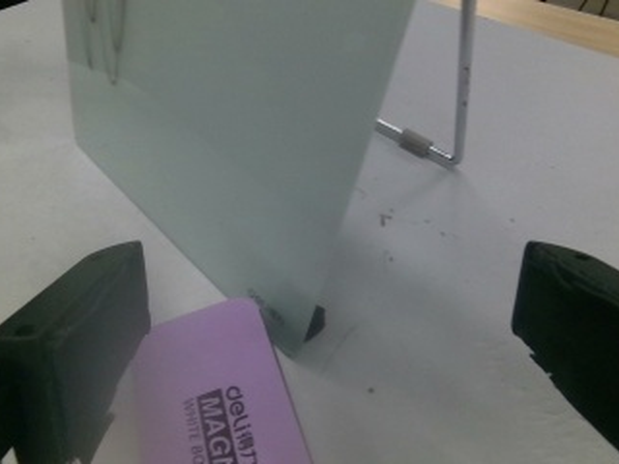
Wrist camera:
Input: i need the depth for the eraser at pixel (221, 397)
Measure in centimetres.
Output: Roughly 13.7 centimetres.
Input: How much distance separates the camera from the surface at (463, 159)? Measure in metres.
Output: Roughly 0.249 metres.
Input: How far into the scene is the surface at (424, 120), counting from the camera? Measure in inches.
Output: Roughly 10.8 inches.
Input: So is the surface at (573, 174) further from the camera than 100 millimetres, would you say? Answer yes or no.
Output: Yes.
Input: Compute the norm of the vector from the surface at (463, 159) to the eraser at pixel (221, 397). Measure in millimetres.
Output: Roughly 190 millimetres.
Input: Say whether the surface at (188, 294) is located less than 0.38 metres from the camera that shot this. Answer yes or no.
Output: Yes.
